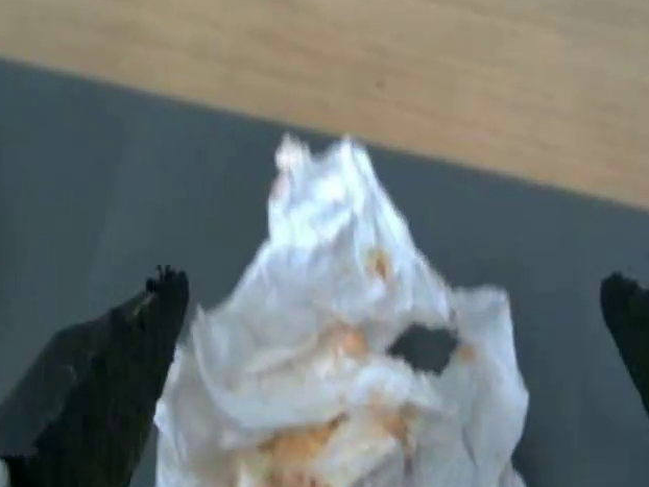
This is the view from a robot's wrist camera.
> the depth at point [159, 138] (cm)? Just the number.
17.2
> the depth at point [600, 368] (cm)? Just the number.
15.5
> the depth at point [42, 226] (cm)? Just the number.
15.0
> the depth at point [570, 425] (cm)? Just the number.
14.5
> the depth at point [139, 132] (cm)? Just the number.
17.2
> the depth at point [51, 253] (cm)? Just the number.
14.7
